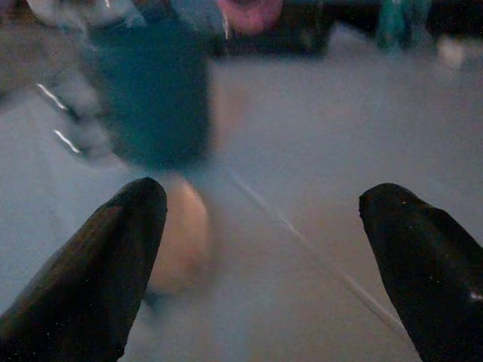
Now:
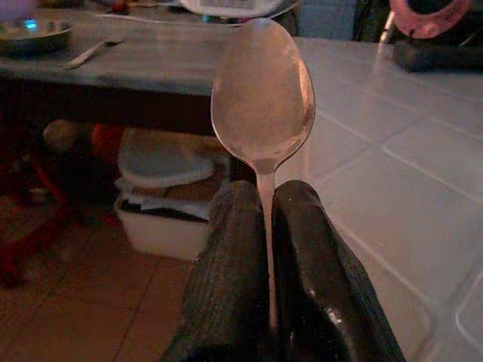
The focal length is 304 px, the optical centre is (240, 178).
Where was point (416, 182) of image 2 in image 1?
[42, 167]
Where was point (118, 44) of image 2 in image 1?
out of view
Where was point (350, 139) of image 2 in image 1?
[41, 131]
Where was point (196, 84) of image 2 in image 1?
out of view
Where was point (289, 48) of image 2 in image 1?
out of view
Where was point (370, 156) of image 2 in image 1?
[35, 146]
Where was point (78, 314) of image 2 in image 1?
out of view
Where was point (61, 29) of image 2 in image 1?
out of view
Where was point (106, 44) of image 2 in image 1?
out of view
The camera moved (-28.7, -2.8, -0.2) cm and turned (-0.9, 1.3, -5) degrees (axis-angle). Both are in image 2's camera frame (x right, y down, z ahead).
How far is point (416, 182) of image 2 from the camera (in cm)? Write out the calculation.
In image 1: (42, 167)
Lens distortion: small
With the camera's turn undone = (42, 167) rotated by (0.9, -1.3, 5) degrees = (34, 144)
Disparity in x = 34 - 416 = -382 px
Pixels from centre = 34 - 240 = -206 px
Depth = (focal length · move right - pixels from centre · move ahead) / disparity = (304 · (-28.7) - (-206) · (-0.2)) / (-382) = (-8724.8 - 41.2) / (-382) = -8766 / (-382) = 22.9 cm
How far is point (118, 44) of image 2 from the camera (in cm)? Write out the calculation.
In image 1: out of view, so can't triangulate
Estimated depth ≈ 49.6 cm
